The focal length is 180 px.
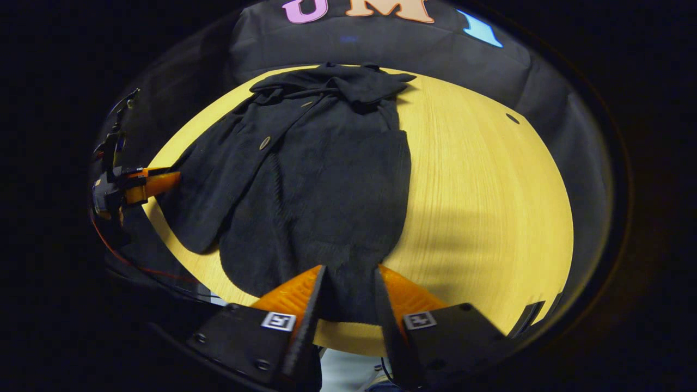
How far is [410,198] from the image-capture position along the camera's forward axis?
0.549ft

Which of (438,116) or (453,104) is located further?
(453,104)

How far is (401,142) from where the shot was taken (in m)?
0.19

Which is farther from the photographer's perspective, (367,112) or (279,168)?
(367,112)

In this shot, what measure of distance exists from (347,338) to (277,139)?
0.26m

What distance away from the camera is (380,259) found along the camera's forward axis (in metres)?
0.14

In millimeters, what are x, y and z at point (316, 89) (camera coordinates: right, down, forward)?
(-52, -252, 246)

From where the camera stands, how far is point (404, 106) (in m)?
0.25

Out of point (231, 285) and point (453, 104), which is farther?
point (453, 104)

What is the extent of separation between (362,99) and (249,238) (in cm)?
25.8

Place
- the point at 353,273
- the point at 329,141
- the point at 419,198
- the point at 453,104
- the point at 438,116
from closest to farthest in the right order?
the point at 353,273
the point at 419,198
the point at 329,141
the point at 438,116
the point at 453,104

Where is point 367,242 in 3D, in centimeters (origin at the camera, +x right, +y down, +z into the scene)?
(1.9, 2.7, 14.8)

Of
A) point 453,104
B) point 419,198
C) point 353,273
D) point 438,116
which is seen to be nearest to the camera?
point 353,273

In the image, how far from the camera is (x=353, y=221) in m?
0.16

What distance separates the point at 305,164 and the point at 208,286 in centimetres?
19.3

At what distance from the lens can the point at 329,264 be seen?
0.462ft

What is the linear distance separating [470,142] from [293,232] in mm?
286

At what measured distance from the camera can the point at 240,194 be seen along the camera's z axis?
17.1 centimetres

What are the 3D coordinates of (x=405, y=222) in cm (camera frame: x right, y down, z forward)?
(5.5, 0.9, 15.7)

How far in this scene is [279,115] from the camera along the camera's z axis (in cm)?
22.9

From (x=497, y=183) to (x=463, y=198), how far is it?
83mm

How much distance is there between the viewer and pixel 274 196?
166mm

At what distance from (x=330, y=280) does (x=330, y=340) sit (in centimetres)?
6.7
